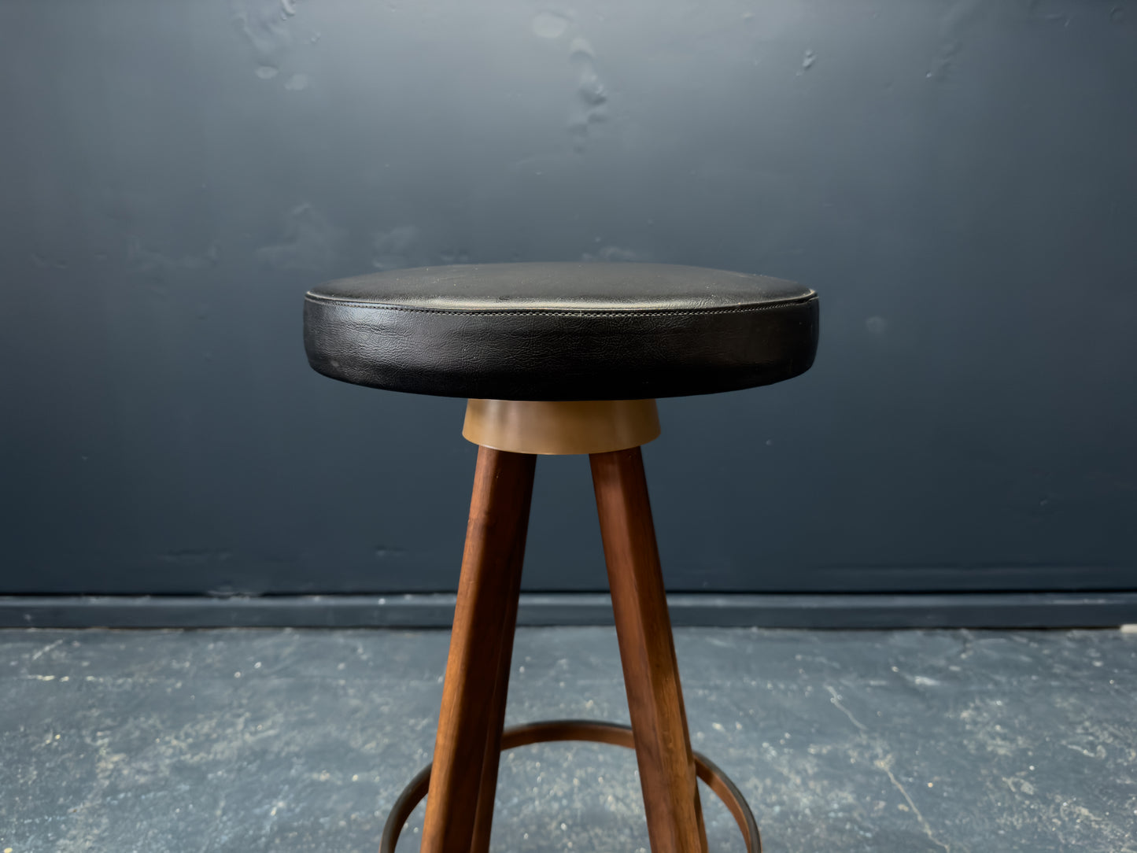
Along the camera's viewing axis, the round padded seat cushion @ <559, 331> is 27.4 in out.
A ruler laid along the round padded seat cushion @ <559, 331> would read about 14.2 in.
